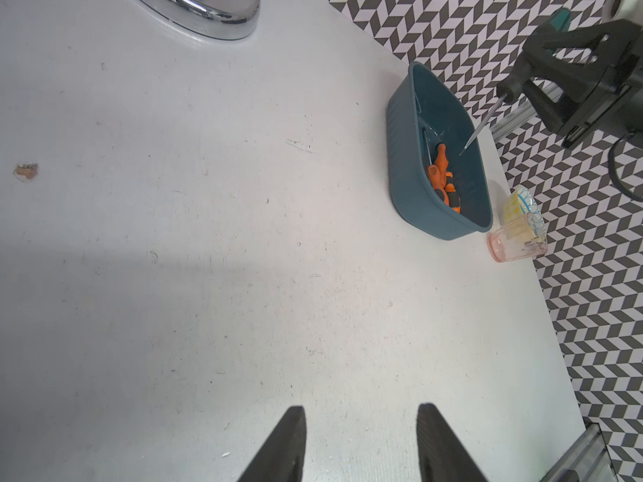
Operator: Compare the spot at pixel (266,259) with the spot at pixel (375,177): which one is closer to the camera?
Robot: spot at pixel (266,259)
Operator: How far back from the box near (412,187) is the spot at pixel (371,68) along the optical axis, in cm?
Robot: 15.5
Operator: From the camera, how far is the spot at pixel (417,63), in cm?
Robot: 40.2
